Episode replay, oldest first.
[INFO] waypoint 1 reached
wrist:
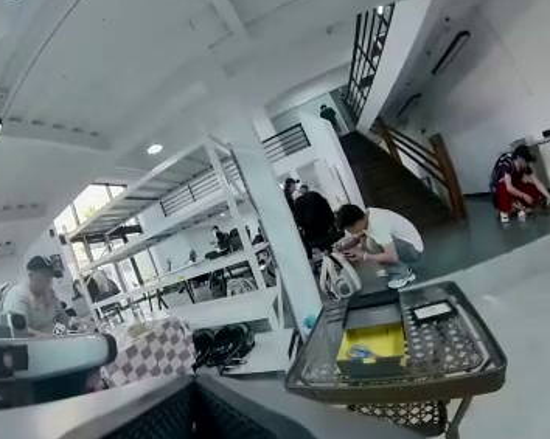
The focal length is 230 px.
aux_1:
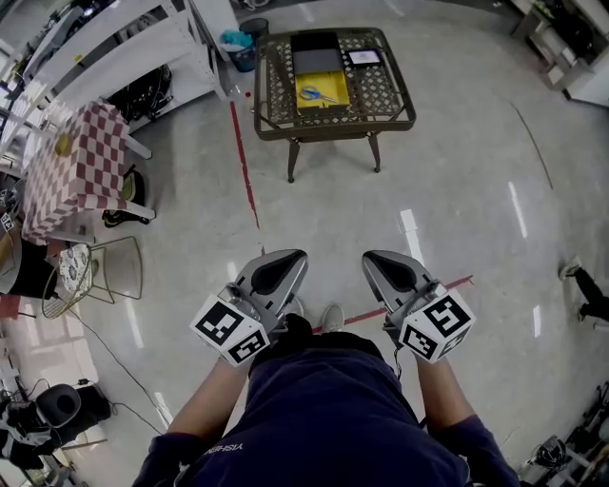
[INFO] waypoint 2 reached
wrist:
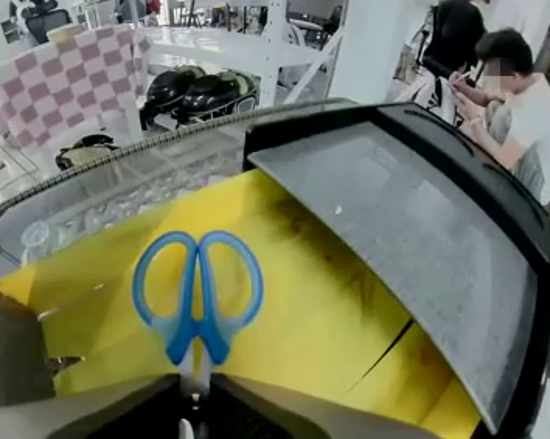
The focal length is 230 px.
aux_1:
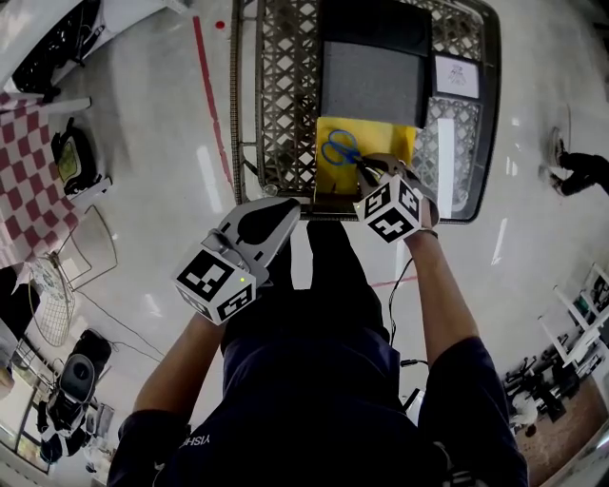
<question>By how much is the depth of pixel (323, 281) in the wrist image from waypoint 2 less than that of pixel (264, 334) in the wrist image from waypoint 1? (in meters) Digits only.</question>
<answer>1.94</answer>
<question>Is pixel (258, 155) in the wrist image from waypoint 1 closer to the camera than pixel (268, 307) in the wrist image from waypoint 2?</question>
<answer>No.</answer>
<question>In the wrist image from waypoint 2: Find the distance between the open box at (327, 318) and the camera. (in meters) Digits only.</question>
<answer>0.15</answer>
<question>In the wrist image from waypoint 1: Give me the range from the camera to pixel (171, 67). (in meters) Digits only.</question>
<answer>1.97</answer>
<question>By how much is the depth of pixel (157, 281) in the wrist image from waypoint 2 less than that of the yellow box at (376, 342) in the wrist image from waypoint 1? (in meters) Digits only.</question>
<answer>0.61</answer>
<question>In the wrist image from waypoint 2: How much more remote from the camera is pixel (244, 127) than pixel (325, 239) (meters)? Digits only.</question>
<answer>0.14</answer>
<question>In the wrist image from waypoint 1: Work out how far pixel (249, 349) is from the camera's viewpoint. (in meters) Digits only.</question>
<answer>1.82</answer>
